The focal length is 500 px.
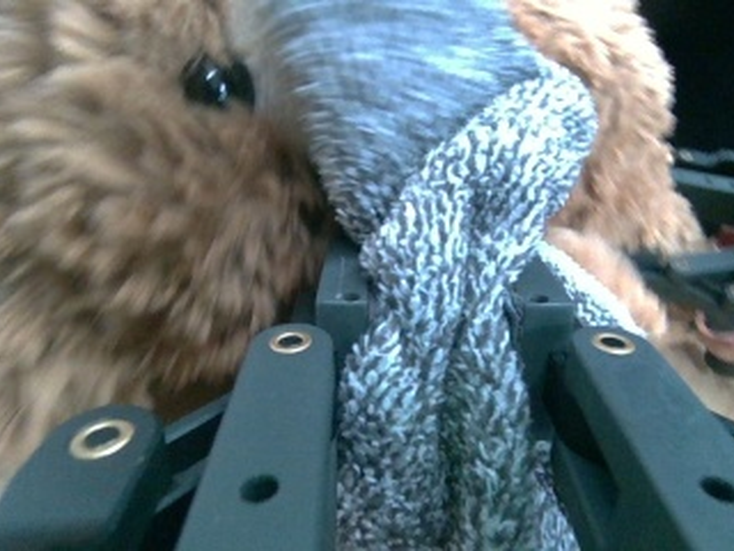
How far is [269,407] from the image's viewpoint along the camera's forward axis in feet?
0.207

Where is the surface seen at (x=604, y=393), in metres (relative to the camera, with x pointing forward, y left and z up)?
(0.064, -0.031, -0.015)

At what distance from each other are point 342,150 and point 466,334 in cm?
4.1

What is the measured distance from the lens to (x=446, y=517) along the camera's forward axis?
0.268ft

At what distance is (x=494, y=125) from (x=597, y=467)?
0.187 feet

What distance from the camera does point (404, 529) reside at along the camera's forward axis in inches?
3.15

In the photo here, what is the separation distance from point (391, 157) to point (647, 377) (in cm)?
5.6

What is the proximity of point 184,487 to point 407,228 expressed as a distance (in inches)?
1.95

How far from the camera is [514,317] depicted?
3.17 inches

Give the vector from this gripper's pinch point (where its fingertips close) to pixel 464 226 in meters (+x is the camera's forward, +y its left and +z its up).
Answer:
(-0.024, -0.006, 0.004)

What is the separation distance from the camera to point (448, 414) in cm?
8.1

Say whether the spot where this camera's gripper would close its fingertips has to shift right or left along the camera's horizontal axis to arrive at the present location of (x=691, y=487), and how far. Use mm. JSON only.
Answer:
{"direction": "right", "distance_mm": 23}

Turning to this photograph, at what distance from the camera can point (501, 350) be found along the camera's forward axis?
3.09 inches

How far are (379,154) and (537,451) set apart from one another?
0.191ft

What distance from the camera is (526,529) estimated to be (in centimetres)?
7.7

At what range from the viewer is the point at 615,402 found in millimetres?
62

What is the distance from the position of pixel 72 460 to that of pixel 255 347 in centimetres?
2.6

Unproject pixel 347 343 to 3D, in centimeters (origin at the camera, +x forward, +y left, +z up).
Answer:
(8.3, 0.3, -1.1)

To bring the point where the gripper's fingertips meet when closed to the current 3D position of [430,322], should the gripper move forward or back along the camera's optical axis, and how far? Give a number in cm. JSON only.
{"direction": "back", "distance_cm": 2.7}

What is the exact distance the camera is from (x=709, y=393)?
0.260 m

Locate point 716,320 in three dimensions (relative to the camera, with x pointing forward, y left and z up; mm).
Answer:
(199, -146, -19)

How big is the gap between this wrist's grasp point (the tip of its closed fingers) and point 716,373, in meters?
0.248
